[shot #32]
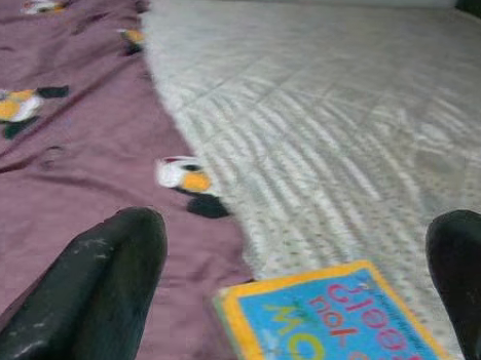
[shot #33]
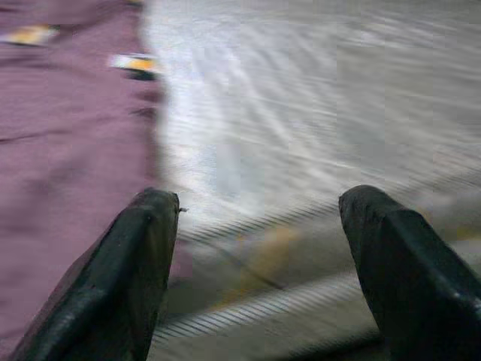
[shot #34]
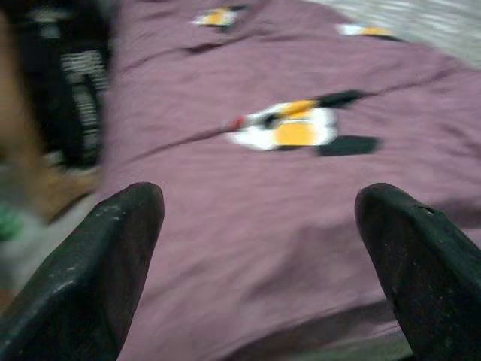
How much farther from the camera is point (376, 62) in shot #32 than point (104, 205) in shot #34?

940 mm

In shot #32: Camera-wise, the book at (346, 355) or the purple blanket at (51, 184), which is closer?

the book

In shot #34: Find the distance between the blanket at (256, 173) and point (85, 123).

approx. 880 mm

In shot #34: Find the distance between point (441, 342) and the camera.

approx. 64 mm

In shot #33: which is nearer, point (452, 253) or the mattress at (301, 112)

point (452, 253)

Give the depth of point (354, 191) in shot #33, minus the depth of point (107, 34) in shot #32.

-761 mm

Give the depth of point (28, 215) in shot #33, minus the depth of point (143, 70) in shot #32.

-556 mm

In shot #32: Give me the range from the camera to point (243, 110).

approx. 740 mm

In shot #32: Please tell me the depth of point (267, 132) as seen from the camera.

approx. 682 mm

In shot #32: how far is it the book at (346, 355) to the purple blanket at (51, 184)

approx. 373 mm

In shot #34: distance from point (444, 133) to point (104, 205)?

approx. 269 mm

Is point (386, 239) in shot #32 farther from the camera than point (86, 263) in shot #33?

yep

